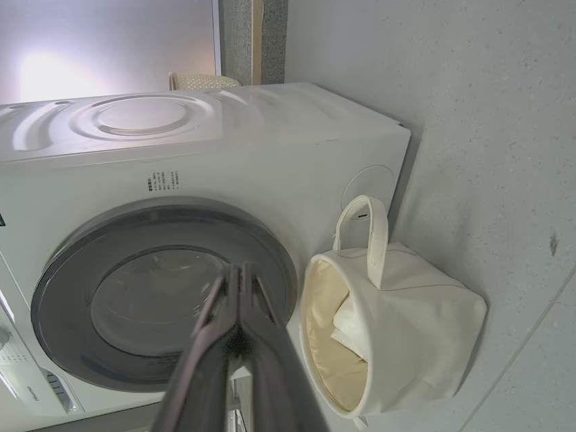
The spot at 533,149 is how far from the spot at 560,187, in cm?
~5.9 cm
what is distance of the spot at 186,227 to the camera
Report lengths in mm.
~513 mm
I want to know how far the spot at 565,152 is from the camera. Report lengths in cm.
~43.9 cm
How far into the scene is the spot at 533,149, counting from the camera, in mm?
~473 mm
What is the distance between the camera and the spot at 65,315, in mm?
~529 mm
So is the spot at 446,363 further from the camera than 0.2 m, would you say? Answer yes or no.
Yes
